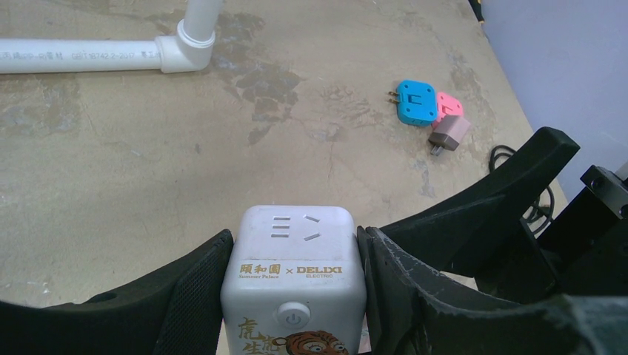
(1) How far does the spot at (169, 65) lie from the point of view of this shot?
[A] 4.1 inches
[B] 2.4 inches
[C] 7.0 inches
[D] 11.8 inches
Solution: D
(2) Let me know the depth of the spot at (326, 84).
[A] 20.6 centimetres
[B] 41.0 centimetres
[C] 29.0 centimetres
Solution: B
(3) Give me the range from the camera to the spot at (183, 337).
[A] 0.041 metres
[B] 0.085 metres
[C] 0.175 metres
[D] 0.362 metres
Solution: B
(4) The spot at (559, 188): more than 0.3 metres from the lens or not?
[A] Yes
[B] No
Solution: A
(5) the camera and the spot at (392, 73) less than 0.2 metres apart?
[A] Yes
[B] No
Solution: B
